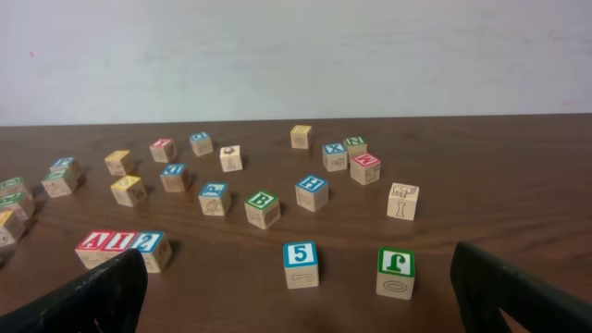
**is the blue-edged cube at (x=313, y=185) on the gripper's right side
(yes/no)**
yes

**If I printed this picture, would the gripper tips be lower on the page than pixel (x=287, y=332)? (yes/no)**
no

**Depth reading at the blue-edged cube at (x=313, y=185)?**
37.0 cm

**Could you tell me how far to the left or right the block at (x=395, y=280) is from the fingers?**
right 8.6 cm

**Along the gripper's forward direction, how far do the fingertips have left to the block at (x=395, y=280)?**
11.9 cm

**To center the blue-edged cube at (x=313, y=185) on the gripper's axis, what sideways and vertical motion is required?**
right 2.3 cm, down 10.5 cm

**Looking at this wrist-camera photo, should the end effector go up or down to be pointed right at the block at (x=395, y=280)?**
down

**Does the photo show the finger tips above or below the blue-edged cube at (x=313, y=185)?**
below

